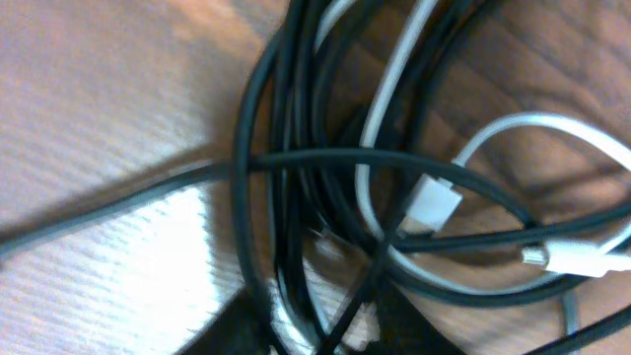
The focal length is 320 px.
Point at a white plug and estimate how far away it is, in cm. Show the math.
Pixel: (566, 256)
Edges: (574, 274), (578, 240)
Apparent size = √((578 − 574)² + (274 − 240)²) = 34 px
Physical size ≈ 1.1 cm
Distance = focal length × physical size ÷ apparent size = 320 × 1.1 ÷ 34 = 10.4 cm
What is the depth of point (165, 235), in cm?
9.8
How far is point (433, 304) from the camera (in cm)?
11.4
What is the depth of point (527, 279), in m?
0.12
